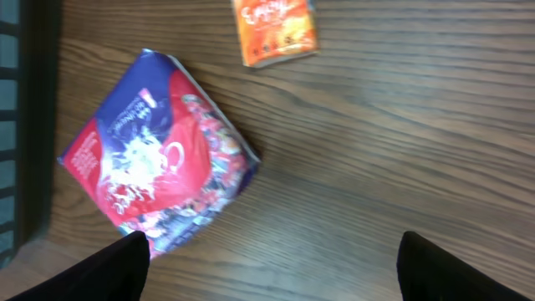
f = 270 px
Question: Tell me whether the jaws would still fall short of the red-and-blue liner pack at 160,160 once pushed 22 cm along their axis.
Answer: no

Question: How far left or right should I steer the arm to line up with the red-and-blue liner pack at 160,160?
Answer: Probably 7.6 cm to the left.

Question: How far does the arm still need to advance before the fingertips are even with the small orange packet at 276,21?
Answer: 13.8 cm in the pointing direction.

